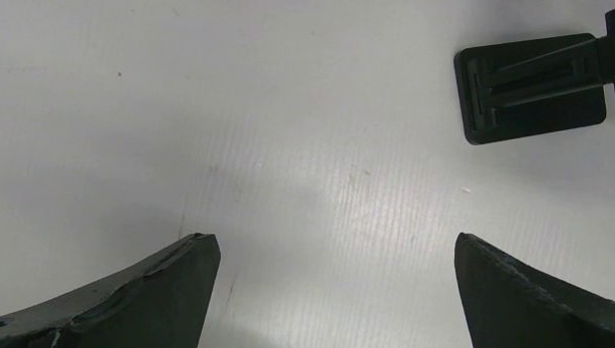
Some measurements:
**What's the depth to point (x=55, y=110) (cm)? Round it. Return JSON.**
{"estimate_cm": 28}

**Estimate how far point (x=507, y=168) lies from point (x=218, y=96) in the physical scene. Report lengths in cm. Round it. Return JSON.**
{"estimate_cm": 21}

**What's the depth to point (x=227, y=60) (cm)? Round it. Return JSON.**
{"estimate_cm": 29}

**Quick one: depth of point (x=507, y=168) (cm)? Round it. Return JSON.**
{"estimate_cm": 31}

**Measure point (x=45, y=116) to point (x=581, y=194), straight line. Report lengths in cm. Round it. Return JSON.**
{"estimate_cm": 38}

**Depth of point (x=218, y=96) from the viewer (cm)? Round it. Return JSON.**
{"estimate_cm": 29}

**Is the camera more than 20 cm away from point (x=45, y=116)? Return JSON.**
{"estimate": true}

